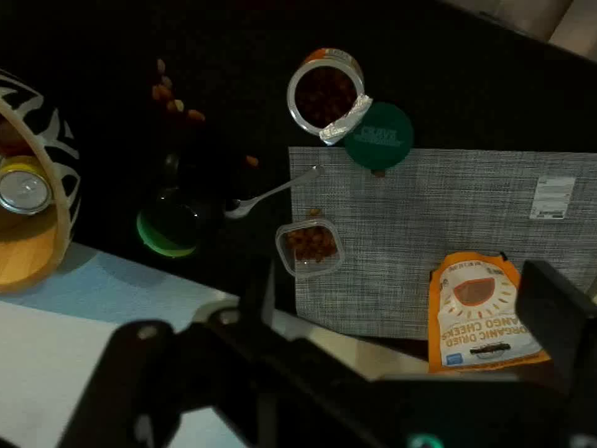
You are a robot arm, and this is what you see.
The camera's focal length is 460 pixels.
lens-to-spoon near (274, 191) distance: 64.0 centimetres
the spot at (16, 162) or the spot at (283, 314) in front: the spot at (16, 162)
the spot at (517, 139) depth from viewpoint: 55.7 centimetres
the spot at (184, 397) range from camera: 11.5 centimetres
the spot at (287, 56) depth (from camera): 54.1 centimetres
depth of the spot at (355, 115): 52.5 centimetres
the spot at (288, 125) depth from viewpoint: 58.7 centimetres
